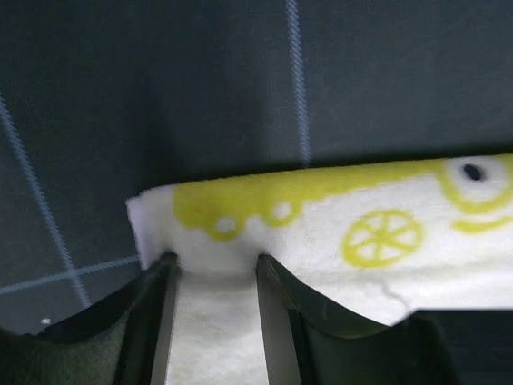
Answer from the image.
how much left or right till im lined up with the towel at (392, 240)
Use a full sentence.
The left/right displacement of the towel at (392, 240) relative to the tool tip is 74 mm to the right.
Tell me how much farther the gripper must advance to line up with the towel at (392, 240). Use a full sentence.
In the pointing direction, the distance still to close between the jaws and the towel at (392, 240) is 5 mm.
